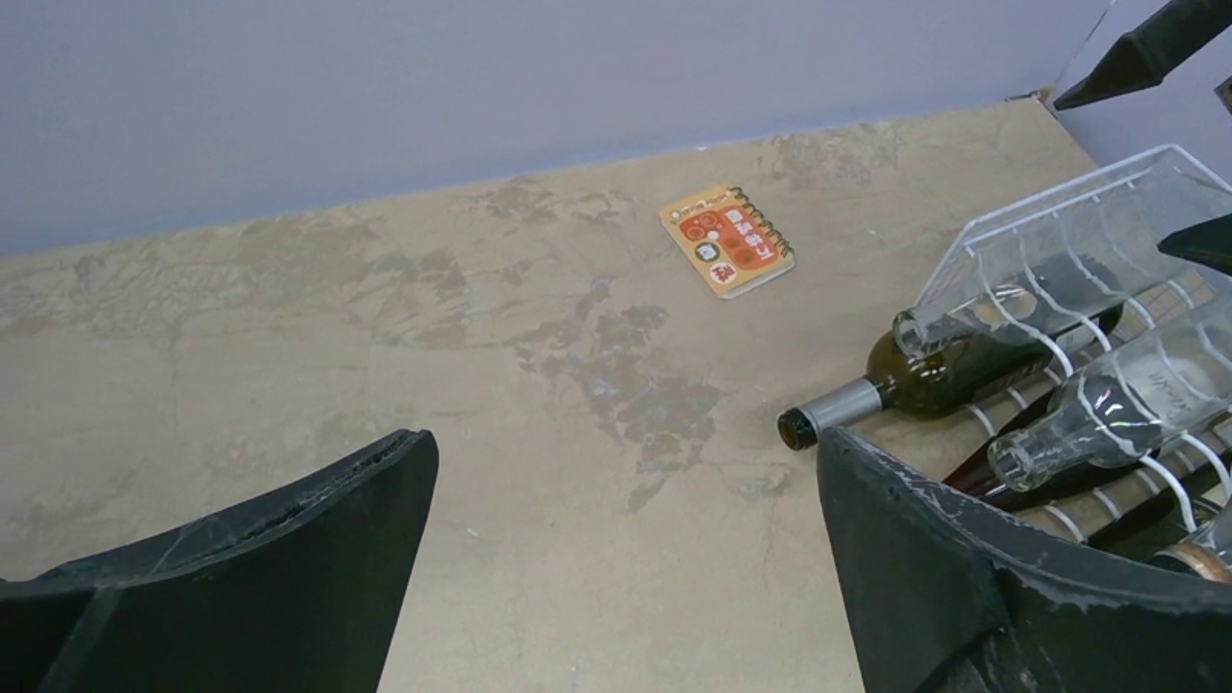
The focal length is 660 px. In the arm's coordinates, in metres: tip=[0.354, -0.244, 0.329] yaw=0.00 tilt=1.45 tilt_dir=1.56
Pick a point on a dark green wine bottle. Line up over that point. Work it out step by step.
Dark green wine bottle: pixel (937, 372)
Where the gripper would land: (610, 669)
Error right in the image ≈ 0.217 m
Error up in the image ≈ 0.175 m
Image right, in the arm's axes = (cos(yaw), sin(yaw)) = (cos(0.00), sin(0.00)) = (1.000, 0.000)
Image up, in the arm's axes = (-sin(yaw), cos(yaw)) = (0.000, 1.000)
Move = error right × image right + error up × image up = 0.217 × (1.000, 0.000) + 0.175 × (0.000, 1.000) = (0.217, 0.175) m
New position = tip + move = (0.354, -0.244) + (0.217, 0.175) = (0.571, -0.069) m
Distance to move = √(0.217² + 0.175²) = 0.279 m
Already lined up (within 0.02 m)? 0.279 ≥ 0.02, so no
